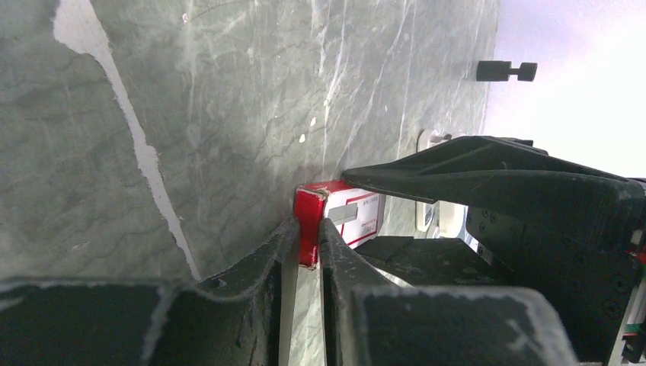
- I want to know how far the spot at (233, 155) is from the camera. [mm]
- 120 mm
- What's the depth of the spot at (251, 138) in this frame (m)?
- 0.125 m
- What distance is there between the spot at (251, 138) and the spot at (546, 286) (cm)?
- 13.8 cm
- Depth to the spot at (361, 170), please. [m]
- 0.182 m
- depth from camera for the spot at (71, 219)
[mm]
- 80 mm
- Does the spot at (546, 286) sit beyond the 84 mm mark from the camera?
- yes
